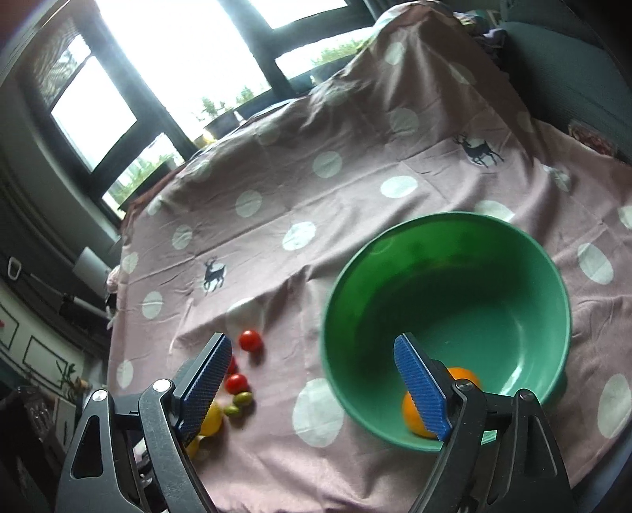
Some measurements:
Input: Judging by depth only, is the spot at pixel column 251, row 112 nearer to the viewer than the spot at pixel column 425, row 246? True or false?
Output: False.
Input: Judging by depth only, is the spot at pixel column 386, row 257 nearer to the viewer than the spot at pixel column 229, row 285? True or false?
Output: True.
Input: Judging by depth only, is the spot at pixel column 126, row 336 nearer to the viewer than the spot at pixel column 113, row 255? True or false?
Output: True.
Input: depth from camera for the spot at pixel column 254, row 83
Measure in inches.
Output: Around 37.1 inches.
